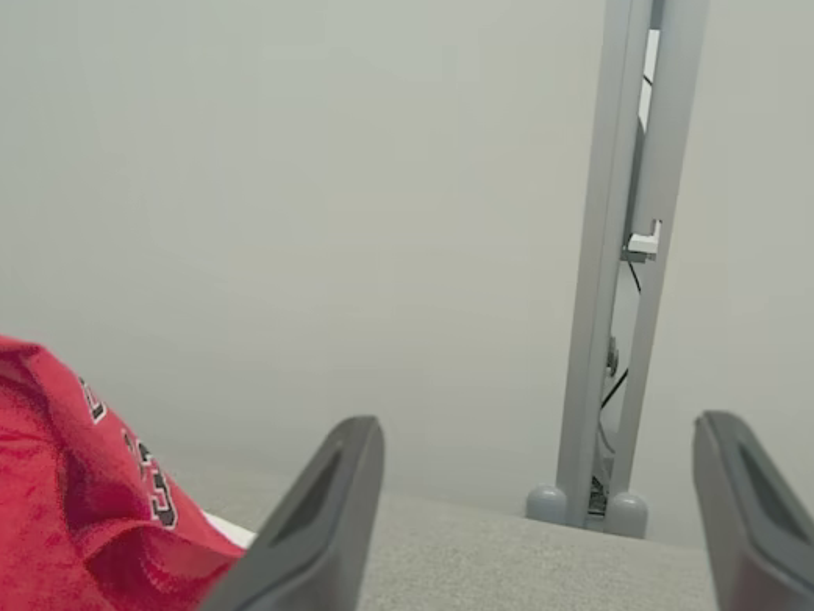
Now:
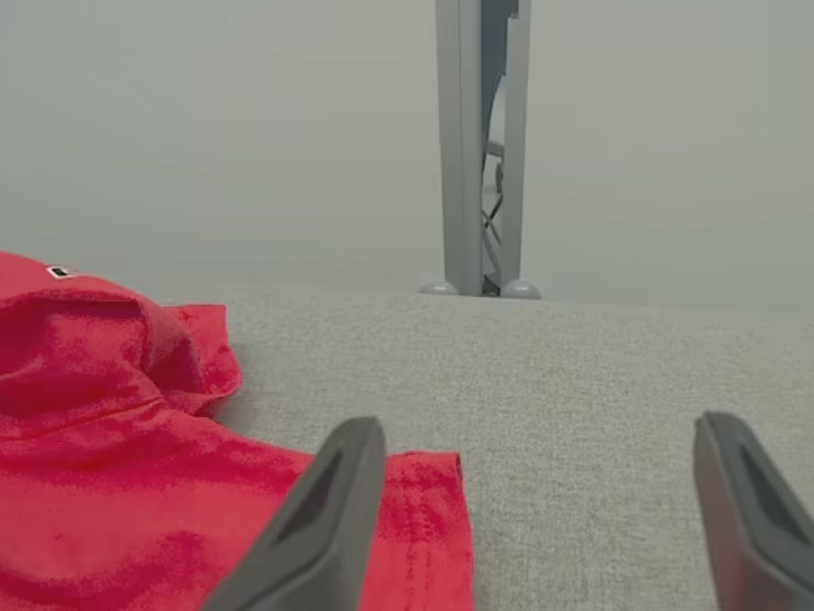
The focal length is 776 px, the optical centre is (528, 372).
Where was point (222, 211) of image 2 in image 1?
[357, 400]
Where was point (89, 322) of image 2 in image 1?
hidden
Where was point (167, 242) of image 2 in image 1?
[302, 423]
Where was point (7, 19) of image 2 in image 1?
[201, 220]
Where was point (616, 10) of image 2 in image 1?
[746, 258]
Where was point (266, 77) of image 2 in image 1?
[417, 289]
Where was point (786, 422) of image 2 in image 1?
out of view
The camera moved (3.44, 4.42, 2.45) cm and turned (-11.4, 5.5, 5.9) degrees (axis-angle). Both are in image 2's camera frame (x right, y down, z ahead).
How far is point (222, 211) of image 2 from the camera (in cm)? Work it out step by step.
In image 1: (357, 400)
Lens distortion: small
Without the rotation = (357, 400) rotated by (11.4, -5.5, -5.9) degrees = (270, 266)
Disparity in y = 266 − 211 = 55 px
Pixels from centre = 266 − 372 = -106 px
Depth = (focal length × move down − pixels from centre × move ahead) / disparity = (776 × 4.42 − (-106) × 2.45) / 55 = (3429.92 − (-259.7)) / 55 = 3689.62 / 55 = 67.1 cm
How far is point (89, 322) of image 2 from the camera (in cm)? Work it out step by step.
In image 1: hidden, so can't triangulate
Estimated depth ≈ 23.5 cm
